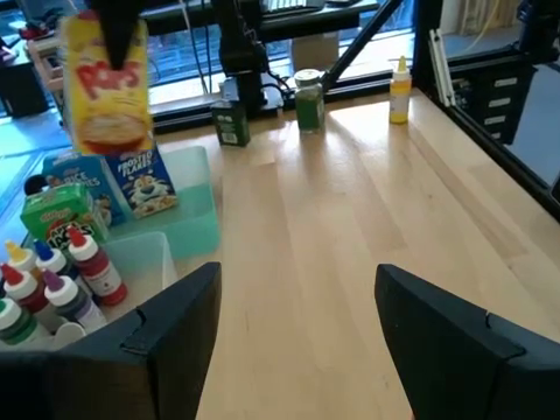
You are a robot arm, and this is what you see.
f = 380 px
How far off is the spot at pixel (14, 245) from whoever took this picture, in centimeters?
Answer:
40.1 cm
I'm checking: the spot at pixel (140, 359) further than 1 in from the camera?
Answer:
yes
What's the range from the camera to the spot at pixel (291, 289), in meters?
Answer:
0.448 m
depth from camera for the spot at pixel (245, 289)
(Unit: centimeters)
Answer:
45.6 cm
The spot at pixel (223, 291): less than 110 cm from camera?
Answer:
yes
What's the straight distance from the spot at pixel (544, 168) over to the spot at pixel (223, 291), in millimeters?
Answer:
2019 mm
